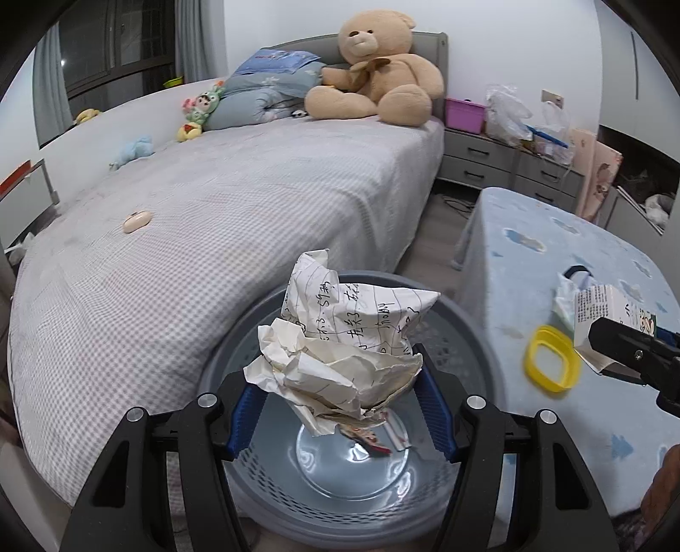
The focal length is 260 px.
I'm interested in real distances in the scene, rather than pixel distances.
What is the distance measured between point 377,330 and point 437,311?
0.597 feet

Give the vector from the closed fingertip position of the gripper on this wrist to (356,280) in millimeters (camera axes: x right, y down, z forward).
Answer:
(17, -46, 155)

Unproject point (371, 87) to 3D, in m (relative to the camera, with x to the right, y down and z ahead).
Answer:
(0.159, -1.071, 1.075)

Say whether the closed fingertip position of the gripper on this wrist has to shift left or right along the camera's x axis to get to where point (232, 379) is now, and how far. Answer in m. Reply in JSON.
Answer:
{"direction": "left", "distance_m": 0.040}

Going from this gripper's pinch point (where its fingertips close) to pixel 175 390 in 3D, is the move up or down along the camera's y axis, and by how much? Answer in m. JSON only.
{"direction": "down", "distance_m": 0.047}

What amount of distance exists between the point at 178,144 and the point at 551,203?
215.6cm

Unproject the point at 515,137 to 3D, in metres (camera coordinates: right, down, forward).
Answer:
(0.931, -0.814, 0.991)

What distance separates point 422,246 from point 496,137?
84.1cm

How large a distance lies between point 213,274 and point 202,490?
0.215m

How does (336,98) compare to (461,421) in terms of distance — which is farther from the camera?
(336,98)

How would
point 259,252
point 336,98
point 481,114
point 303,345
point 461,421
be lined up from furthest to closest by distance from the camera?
point 481,114
point 336,98
point 259,252
point 303,345
point 461,421

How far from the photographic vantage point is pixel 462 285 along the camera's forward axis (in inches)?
20.08

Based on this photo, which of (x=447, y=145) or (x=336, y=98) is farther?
(x=447, y=145)

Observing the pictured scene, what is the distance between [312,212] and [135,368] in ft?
0.870

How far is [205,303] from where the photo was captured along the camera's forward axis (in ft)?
0.682

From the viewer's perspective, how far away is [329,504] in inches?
7.62

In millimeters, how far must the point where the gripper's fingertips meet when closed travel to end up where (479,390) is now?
151

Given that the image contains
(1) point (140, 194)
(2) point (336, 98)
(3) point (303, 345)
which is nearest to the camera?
(3) point (303, 345)

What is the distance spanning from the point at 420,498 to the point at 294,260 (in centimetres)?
27.2

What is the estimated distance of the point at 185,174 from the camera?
19.08 inches

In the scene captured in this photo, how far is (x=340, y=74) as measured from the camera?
1147 millimetres

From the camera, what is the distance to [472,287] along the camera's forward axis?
396 mm

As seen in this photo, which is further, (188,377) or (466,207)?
(466,207)

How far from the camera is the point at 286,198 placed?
327mm

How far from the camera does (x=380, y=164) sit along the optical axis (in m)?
0.481

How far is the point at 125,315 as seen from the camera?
0.180 metres

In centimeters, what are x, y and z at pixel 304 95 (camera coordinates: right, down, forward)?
(-20.2, -106.2, 113.3)
